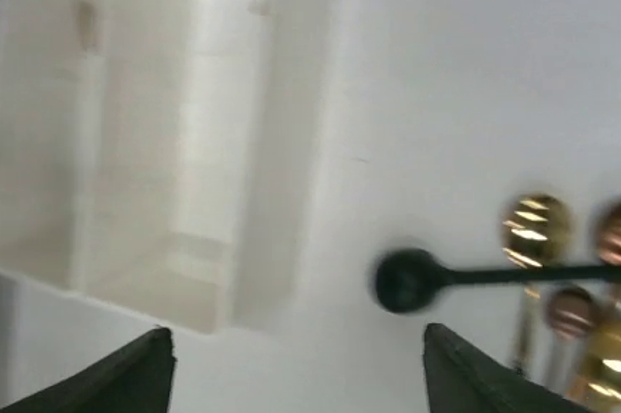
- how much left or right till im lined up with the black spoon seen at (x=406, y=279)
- Right: 6.3 centimeters
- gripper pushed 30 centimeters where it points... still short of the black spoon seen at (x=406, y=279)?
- No
